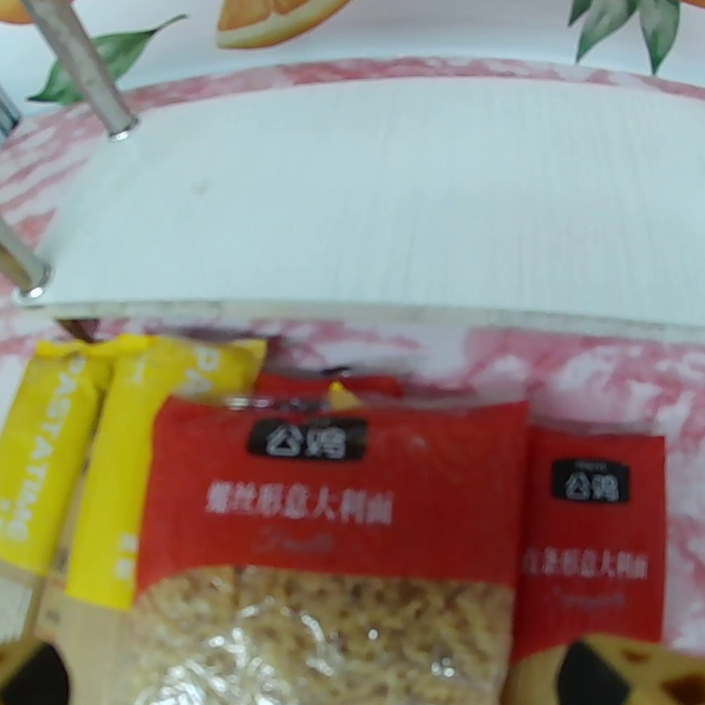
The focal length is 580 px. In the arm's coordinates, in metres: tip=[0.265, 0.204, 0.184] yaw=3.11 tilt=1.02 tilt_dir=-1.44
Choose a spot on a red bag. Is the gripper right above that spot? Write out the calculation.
Red bag: at (330, 522)
Going straight down, the gripper lands at: (403, 697)
Gap right in the picture ~ -0.024 m
Gap up in the picture ~ 0.069 m
Picture right, in the arm's axes = (cos(yaw), sin(yaw)) = (cos(3.11), sin(3.11)) = (-1.000, 0.032)
Picture up, in the arm's axes = (-sin(yaw), cos(yaw)) = (-0.032, -1.000)
Move = gap right * picture right + gap up * picture up = -0.024 * (-1.000, 0.032) + 0.069 * (-0.032, -1.000) = (0.022, -0.070) m
Goal = tip + move = (0.265, 0.204) + (0.022, -0.070) = (0.287, 0.134) m
Distance to move = sqrt(0.022**2 + (-0.070)**2) = 0.073 m
Lined up (within 0.02 m)? 0.073 >= 0.02, so no
